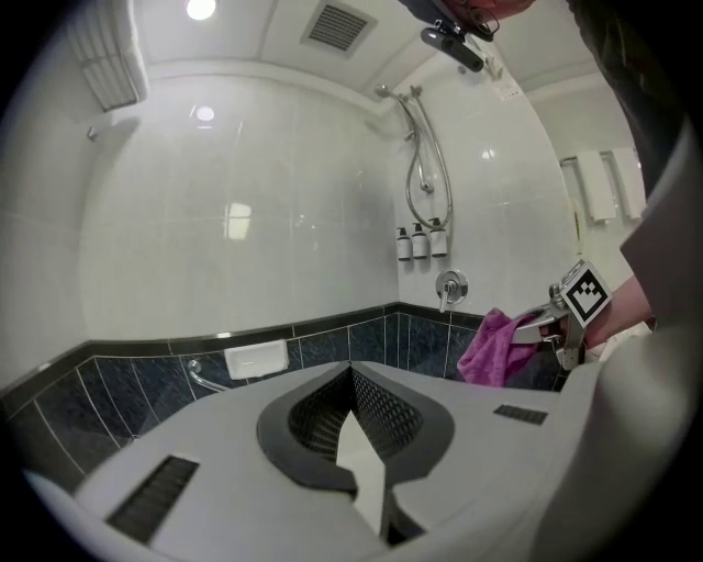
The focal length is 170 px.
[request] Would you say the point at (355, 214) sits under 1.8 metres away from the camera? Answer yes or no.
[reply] yes
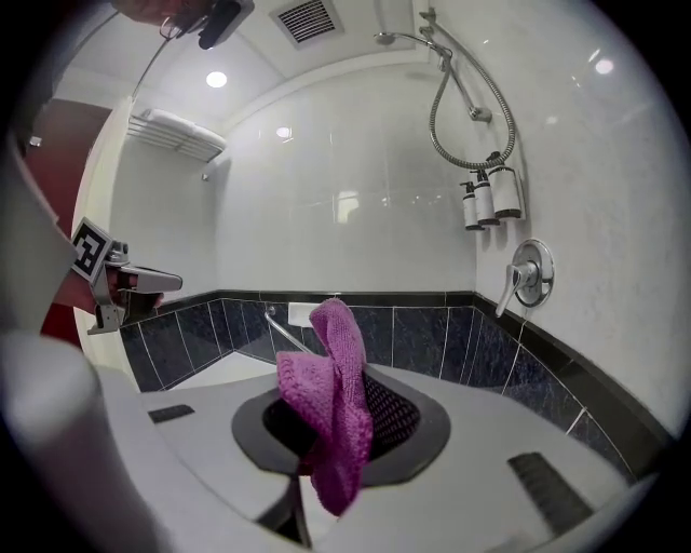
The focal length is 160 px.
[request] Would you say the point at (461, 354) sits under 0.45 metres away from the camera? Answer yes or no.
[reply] no
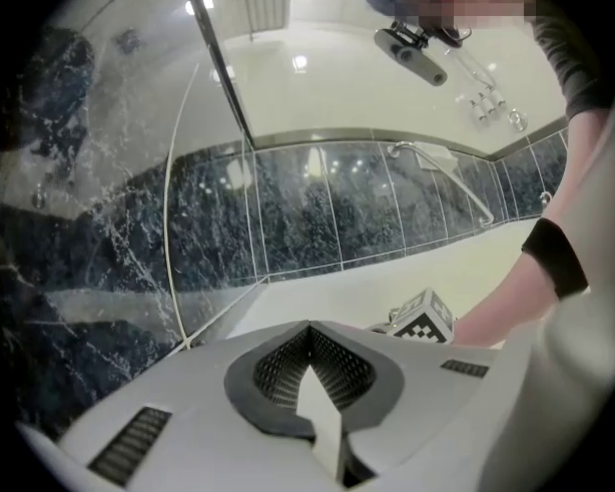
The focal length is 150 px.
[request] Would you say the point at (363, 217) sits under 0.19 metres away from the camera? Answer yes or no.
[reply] no
